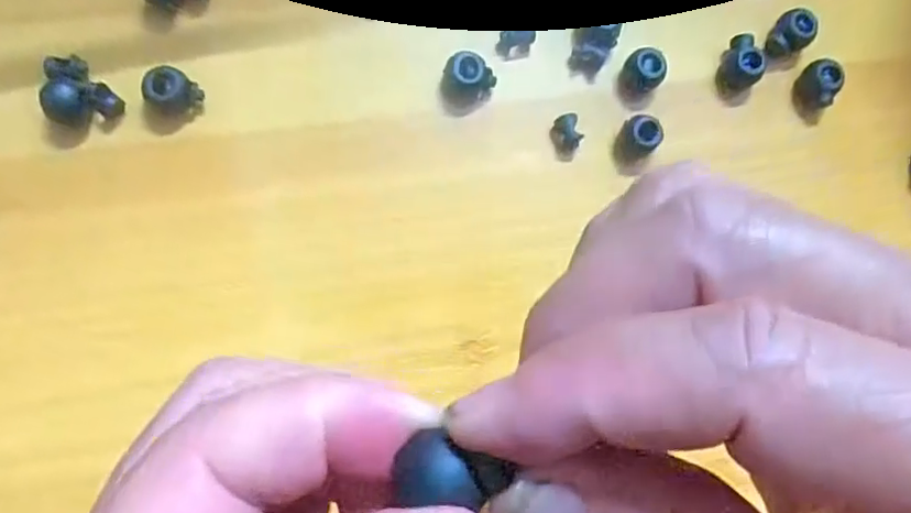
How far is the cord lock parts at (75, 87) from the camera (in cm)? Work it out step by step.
Edge pixels: (38, 100), (123, 100)
Physical size ~ 2.9 cm
Size in the image = 123 - 38 = 85 px
Focal length ~ 660 px
Depth = focal length * physical size / size in the image = 660 * 2.9 / 85 = 22.5 cm
